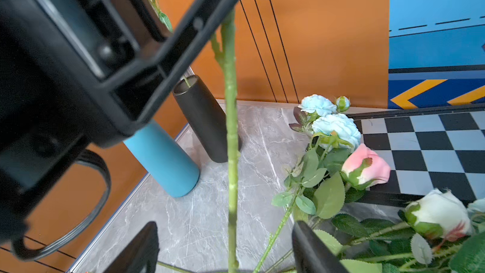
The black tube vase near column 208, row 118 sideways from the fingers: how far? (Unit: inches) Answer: About 1.6 inches to the left.
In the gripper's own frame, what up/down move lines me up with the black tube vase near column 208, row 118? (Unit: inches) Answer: It's 4.6 inches down in the gripper's frame.
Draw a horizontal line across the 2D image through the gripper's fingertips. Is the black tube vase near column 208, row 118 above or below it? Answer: In the 2D image, the black tube vase near column 208, row 118 is above the gripper's fingertips.
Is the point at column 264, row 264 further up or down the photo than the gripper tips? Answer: The point at column 264, row 264 is further down in the photo.
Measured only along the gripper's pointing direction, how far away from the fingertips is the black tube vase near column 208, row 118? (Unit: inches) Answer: 13.4 inches ahead.
